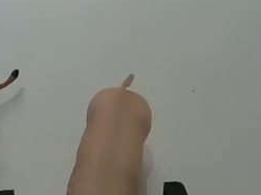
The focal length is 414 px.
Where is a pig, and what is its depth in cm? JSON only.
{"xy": [108, 147], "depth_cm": 16.7}
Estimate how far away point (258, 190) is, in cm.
20.5
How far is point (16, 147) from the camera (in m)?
0.221
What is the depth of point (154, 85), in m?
0.254
